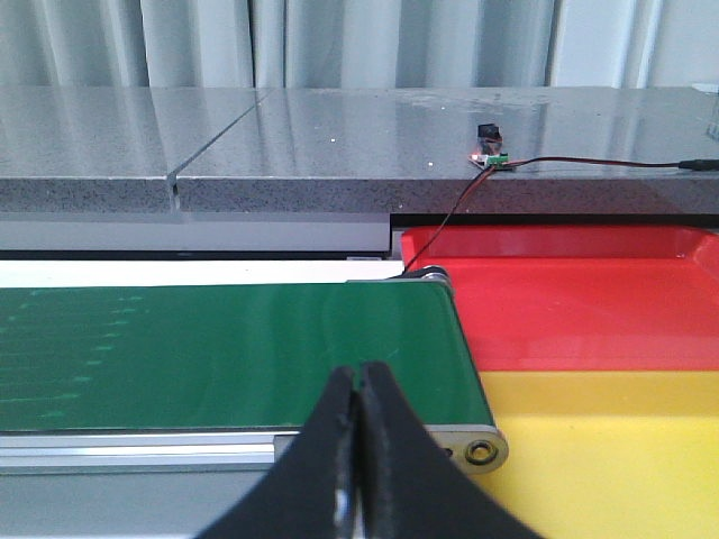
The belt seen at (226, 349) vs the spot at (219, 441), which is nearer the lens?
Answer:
The spot at (219, 441).
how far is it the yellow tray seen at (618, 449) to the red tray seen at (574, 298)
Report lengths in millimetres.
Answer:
198 millimetres.
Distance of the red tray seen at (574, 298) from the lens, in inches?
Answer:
20.5 inches.
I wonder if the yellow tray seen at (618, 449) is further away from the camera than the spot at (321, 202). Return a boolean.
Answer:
False
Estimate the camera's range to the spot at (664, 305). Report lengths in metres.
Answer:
0.506 metres.
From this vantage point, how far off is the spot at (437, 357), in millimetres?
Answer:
323 millimetres.
